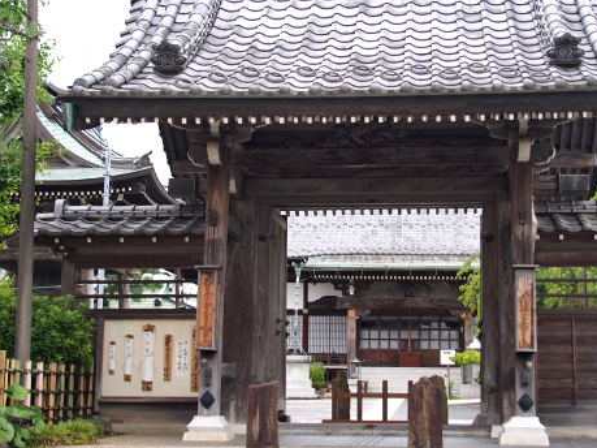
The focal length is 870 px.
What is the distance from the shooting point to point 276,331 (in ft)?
42.1

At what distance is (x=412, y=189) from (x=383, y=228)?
21.4 meters

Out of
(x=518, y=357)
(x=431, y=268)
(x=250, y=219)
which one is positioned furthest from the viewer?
(x=431, y=268)

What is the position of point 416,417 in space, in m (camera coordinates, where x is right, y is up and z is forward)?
(1.15, -1.87, 8.44)

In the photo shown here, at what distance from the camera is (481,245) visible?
12.0 metres

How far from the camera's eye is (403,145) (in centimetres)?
1110

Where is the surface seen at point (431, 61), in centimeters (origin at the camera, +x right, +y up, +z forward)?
(165, 202, 1070)

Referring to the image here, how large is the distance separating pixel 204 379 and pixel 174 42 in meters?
4.29

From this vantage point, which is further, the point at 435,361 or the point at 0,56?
the point at 435,361

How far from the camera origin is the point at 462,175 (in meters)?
11.7

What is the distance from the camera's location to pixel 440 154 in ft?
35.6

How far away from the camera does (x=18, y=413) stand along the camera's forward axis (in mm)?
9797

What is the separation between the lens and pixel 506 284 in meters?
11.2

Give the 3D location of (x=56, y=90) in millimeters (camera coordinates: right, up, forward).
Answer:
(-2729, 1509, 9925)

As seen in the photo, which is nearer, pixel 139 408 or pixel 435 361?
pixel 139 408

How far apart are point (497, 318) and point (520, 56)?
3.42 metres

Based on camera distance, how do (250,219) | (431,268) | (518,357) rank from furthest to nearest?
(431,268)
(250,219)
(518,357)

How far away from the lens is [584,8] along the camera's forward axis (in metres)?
11.9

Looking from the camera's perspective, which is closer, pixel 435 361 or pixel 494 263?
pixel 494 263

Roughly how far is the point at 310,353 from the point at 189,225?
19.9 meters

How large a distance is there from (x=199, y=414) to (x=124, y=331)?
2571 millimetres

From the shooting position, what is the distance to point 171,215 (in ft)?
41.1

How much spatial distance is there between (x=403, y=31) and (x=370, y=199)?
2.42m
